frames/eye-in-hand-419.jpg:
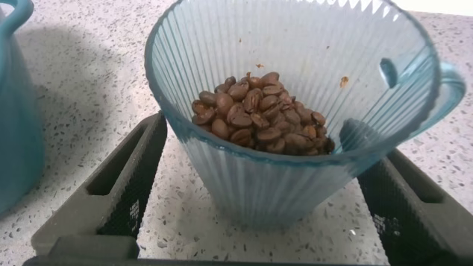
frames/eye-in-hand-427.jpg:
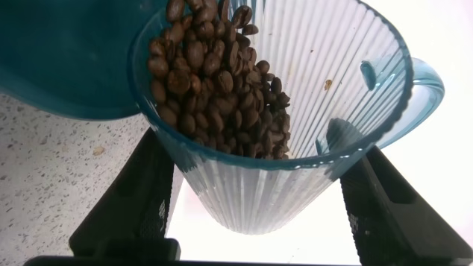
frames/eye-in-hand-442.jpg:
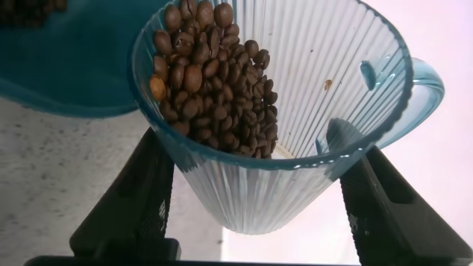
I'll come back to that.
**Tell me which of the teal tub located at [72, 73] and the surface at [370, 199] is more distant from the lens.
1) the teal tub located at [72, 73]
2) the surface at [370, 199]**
1

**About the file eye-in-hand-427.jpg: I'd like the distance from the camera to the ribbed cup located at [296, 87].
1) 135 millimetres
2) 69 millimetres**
1

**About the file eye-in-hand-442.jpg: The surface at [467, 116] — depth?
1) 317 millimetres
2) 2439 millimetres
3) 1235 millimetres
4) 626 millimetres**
1

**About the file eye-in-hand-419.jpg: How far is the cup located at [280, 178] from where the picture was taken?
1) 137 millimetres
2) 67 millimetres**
2

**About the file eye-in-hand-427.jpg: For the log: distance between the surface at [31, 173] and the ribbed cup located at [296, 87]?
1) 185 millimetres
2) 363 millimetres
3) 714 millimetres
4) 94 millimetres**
1

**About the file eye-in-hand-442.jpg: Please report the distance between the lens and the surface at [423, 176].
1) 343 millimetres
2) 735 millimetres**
1

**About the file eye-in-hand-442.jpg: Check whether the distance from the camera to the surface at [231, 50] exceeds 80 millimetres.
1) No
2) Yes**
2

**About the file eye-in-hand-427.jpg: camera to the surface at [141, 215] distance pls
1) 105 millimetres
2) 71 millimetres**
2

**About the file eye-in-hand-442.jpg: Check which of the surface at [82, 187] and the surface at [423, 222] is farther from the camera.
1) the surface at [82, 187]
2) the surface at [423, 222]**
1

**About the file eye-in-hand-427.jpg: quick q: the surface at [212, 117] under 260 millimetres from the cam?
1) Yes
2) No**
1

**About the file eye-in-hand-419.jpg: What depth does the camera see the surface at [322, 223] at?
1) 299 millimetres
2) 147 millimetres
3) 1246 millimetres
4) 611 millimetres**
2

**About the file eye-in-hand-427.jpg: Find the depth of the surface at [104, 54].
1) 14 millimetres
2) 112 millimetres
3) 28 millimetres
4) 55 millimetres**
2

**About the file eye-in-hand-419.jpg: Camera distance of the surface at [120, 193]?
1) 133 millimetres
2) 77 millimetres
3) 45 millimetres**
2

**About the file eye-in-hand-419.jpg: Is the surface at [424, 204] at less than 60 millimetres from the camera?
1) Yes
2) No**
2

